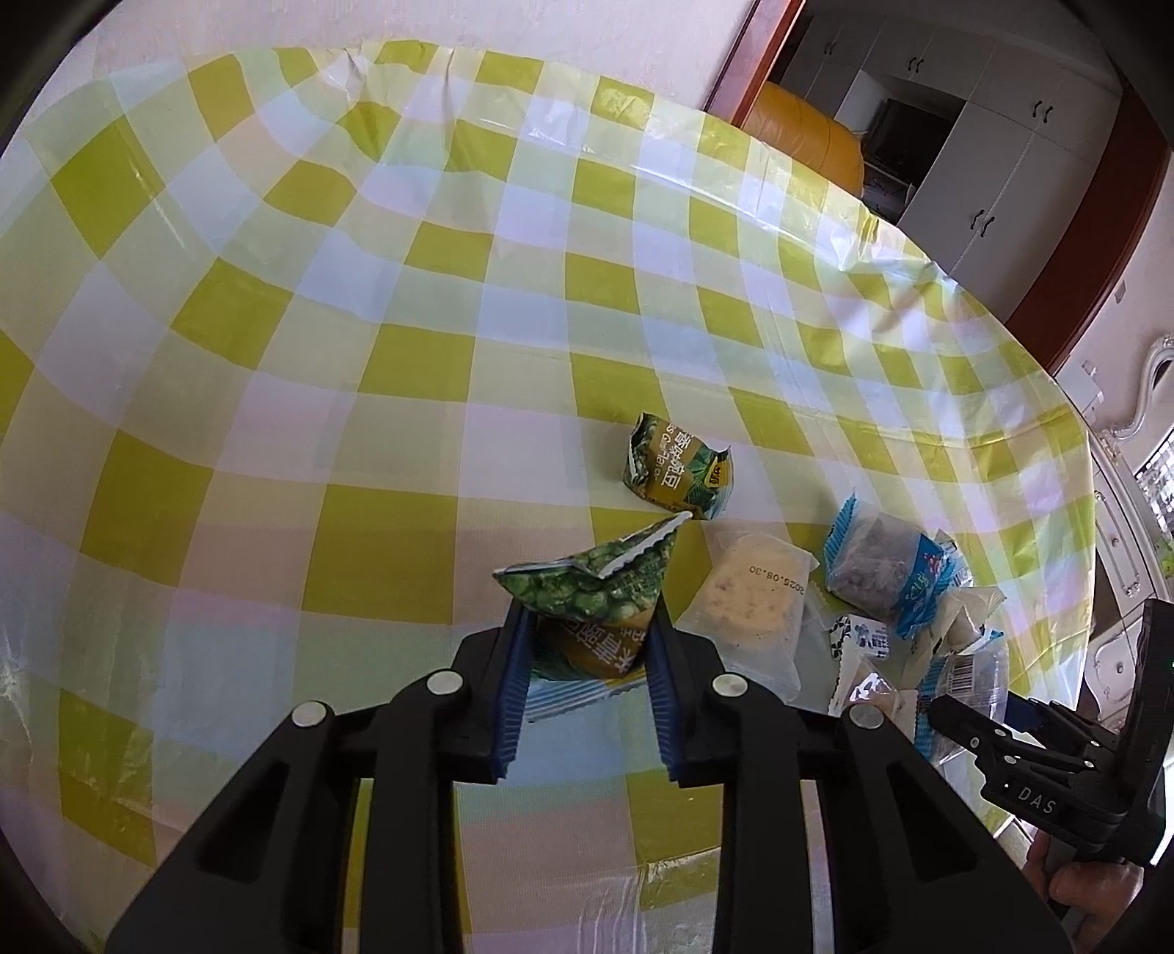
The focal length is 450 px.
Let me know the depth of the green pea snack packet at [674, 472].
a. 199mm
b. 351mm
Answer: a
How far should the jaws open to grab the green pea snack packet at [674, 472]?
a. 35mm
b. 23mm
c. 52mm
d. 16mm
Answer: c
